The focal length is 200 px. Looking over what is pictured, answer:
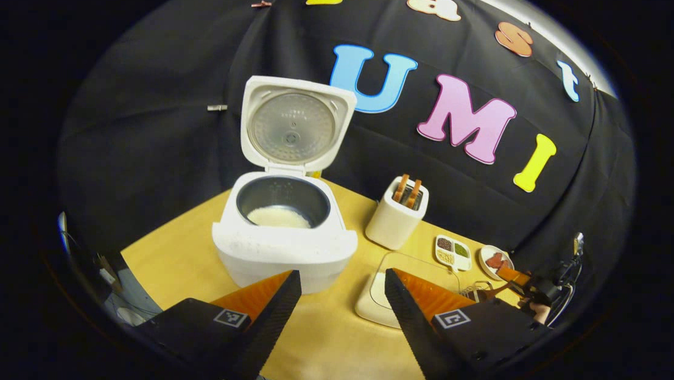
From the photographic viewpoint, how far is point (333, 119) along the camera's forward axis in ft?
1.320

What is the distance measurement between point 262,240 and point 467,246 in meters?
0.747

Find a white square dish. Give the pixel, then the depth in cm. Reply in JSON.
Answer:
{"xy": [377, 302], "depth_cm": 35.1}

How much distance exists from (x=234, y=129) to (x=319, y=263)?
34.06 inches

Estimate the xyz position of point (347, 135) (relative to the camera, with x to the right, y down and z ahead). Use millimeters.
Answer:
(42, -240, 732)

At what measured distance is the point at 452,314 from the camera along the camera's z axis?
65mm

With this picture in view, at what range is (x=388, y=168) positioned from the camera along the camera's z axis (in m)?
0.737

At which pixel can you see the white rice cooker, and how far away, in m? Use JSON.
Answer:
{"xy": [284, 248], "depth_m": 0.249}

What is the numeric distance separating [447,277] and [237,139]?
1079mm

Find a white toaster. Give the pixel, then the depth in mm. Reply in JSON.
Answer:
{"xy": [397, 218], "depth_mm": 479}

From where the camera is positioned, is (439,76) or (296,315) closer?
(296,315)

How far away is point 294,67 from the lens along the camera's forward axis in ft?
2.121

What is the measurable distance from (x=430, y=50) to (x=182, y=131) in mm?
1076

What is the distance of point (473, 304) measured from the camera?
0.067 metres

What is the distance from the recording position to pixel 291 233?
0.271m

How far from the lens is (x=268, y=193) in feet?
1.569

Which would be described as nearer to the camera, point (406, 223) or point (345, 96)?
point (345, 96)

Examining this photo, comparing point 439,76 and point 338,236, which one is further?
point 439,76

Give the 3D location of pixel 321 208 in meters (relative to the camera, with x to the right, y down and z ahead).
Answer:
(-0.034, 0.048, 0.433)

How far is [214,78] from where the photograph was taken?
61.5 cm
